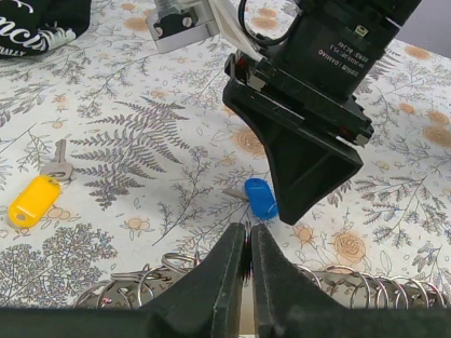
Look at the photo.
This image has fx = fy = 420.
Query: Determine the physical width of the yellow-tagged key near (33, 202).
Result: Around 22 millimetres across.
Query: Let me know the length of the yellow-tagged key near (33, 202).
Result: It's about 45 millimetres long.
Query: camera to the yellow-tagged key near (33, 202) distance pls
Result: Around 306 millimetres.
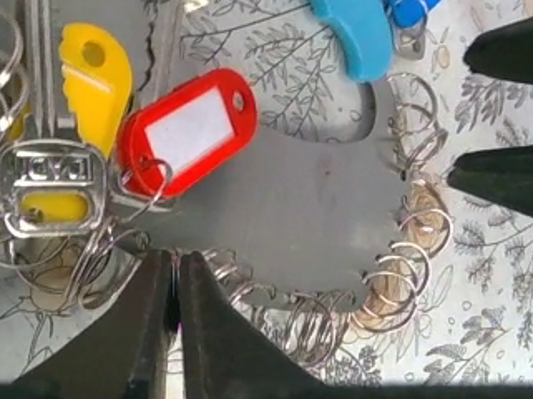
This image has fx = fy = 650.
Query: Determine the physical width of the red tag near (205, 122).
Result: Around 22 millimetres across.
Query: camera to the red tag near (205, 122) distance pls
Result: Around 164 millimetres.
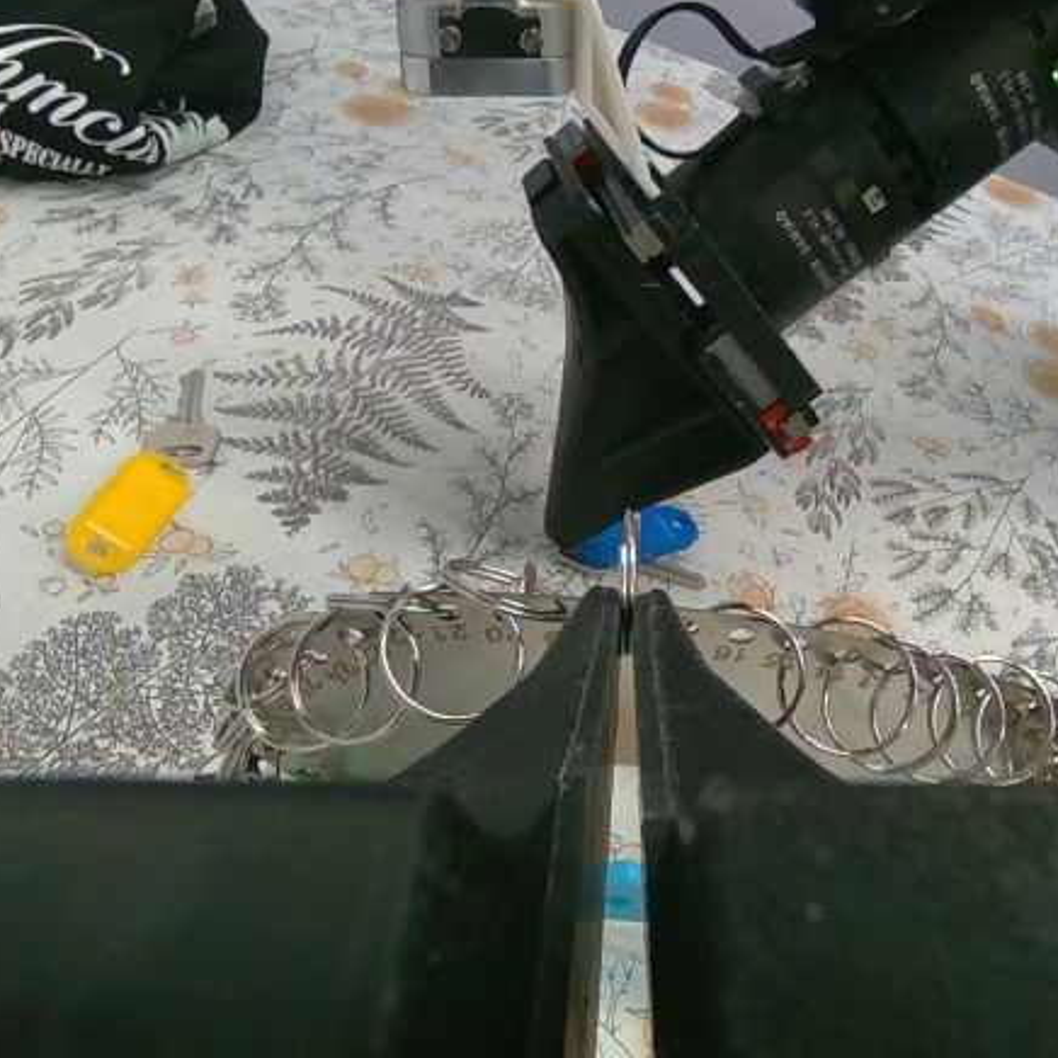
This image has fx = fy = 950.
Query: camera to the yellow-tagged key near (141, 498) distance pls
Result: Around 300 millimetres.
